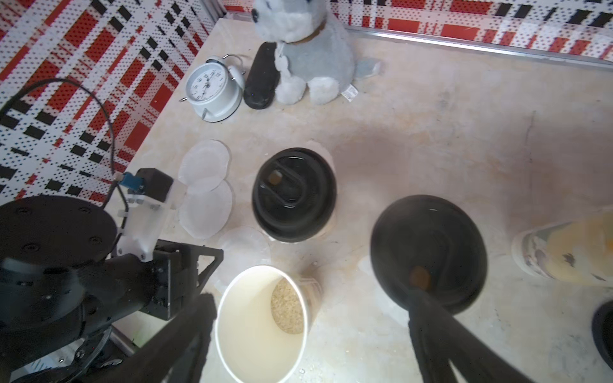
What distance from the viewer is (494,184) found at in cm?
34.2

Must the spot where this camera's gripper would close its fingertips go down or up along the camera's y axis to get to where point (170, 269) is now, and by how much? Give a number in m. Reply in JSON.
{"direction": "down", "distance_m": 0.029}

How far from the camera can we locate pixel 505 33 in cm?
42.2

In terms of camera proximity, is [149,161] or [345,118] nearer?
[345,118]

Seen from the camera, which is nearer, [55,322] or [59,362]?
[55,322]

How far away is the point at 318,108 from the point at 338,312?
13.96 inches

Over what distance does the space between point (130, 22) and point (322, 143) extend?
1.632ft

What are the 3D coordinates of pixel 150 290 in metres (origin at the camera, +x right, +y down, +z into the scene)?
(-0.167, 0.101, 0.226)

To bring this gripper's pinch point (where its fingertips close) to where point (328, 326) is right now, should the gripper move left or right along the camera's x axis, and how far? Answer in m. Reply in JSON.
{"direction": "right", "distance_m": 0.030}

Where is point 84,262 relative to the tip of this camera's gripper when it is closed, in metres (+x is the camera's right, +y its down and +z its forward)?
(-0.155, -0.003, 0.052)

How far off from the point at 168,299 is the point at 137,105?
515 mm

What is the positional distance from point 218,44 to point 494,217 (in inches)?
27.71

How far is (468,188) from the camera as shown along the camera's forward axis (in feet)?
1.143

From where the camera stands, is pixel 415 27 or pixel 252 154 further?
pixel 415 27

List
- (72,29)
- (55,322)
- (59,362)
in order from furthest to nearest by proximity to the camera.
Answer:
(72,29)
(59,362)
(55,322)

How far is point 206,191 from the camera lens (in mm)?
437

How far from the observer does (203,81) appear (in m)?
0.479

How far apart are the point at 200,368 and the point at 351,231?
300 mm

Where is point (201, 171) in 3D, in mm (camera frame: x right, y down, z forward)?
(-227, -34, 456)

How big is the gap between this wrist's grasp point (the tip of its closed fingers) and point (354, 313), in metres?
0.273

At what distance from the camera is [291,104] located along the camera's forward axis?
1.507ft

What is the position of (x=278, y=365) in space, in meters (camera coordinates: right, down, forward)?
(-0.028, 0.156, 0.202)

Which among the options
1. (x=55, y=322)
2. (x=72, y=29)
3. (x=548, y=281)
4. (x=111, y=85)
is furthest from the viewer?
(x=111, y=85)

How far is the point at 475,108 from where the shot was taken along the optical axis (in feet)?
1.265

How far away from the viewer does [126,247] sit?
228 millimetres

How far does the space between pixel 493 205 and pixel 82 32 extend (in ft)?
2.594

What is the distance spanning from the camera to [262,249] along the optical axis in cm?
38.3
